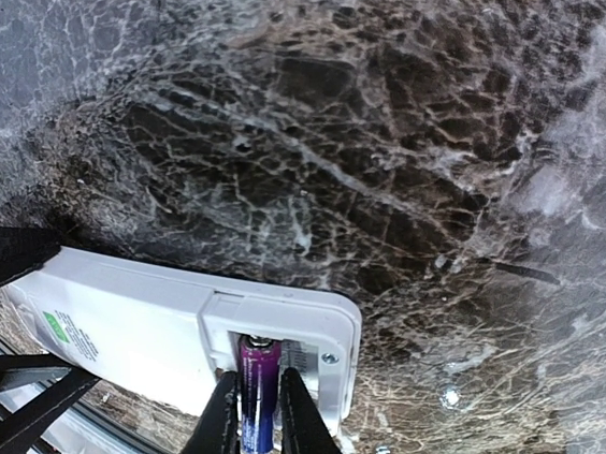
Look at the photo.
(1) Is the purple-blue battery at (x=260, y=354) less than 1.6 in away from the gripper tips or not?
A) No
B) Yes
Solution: B)
